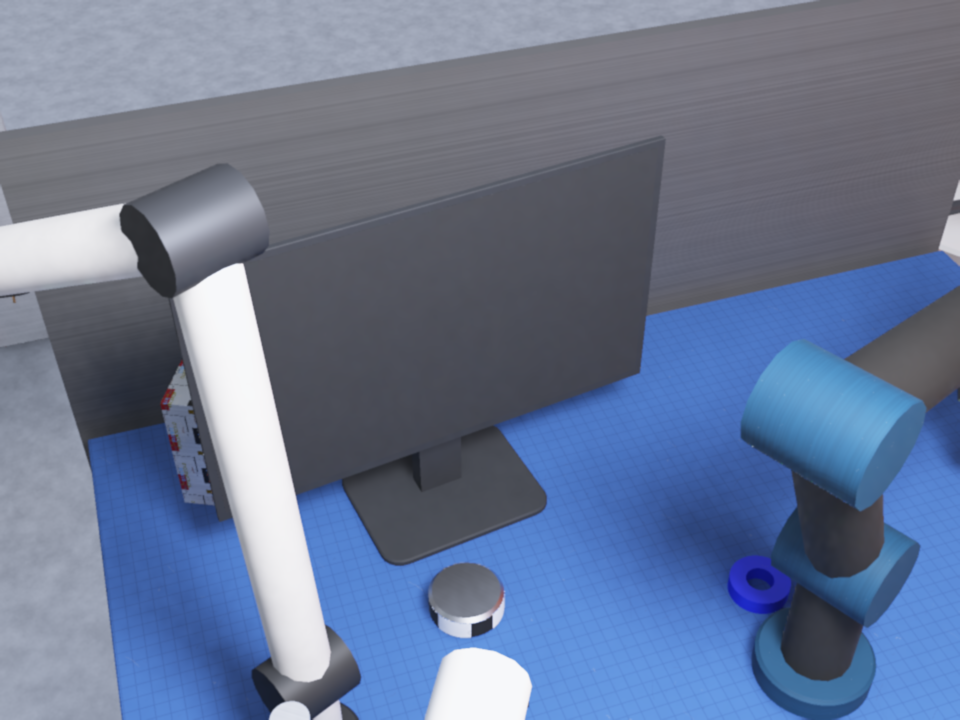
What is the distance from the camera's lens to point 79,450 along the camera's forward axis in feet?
9.433

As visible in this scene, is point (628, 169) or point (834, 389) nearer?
point (834, 389)

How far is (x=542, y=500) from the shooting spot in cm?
146.9

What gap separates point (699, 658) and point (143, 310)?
0.786 m

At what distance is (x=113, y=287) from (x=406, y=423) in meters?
0.403

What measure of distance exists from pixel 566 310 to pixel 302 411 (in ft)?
1.071

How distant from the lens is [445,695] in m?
0.695

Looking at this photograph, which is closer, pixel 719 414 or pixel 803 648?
pixel 803 648

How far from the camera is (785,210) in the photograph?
173.9cm

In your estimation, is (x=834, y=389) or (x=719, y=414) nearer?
(x=834, y=389)

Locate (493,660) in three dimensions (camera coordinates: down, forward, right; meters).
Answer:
(0.177, 0.707, 0.008)

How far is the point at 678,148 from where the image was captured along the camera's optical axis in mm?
1603

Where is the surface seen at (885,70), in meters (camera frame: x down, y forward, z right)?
(-0.394, 1.633, 0.552)

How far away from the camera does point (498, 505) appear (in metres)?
1.463

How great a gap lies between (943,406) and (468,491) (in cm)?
65.4

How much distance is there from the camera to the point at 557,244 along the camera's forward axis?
131.8cm

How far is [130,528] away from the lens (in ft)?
4.764
